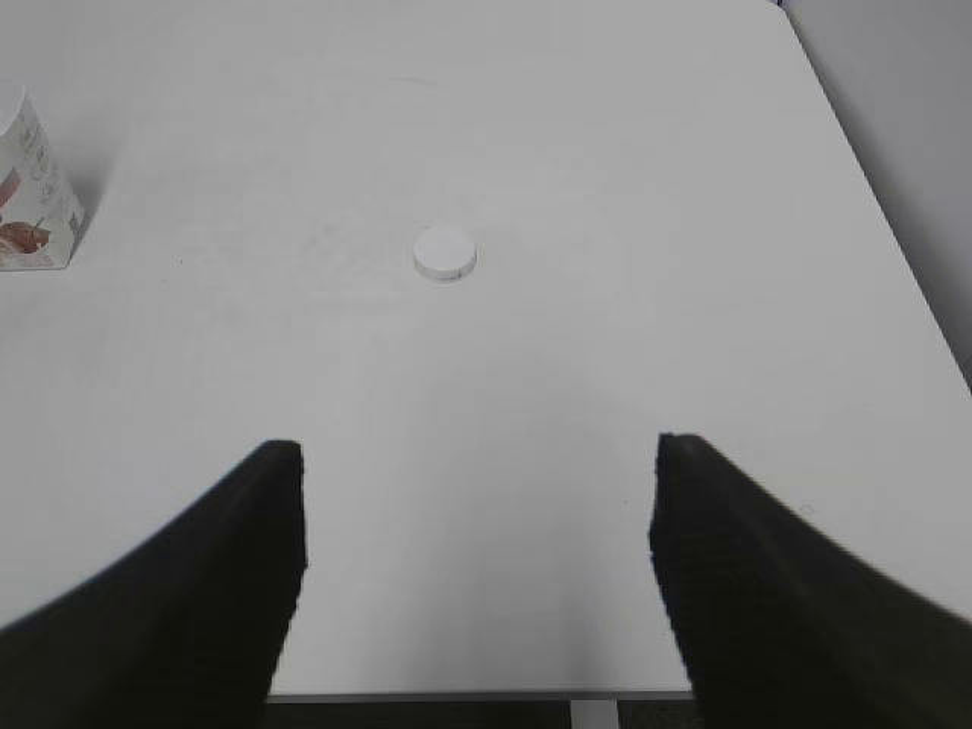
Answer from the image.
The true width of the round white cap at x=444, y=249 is 3.8 cm.
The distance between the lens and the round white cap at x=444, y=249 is 47.3 cm.
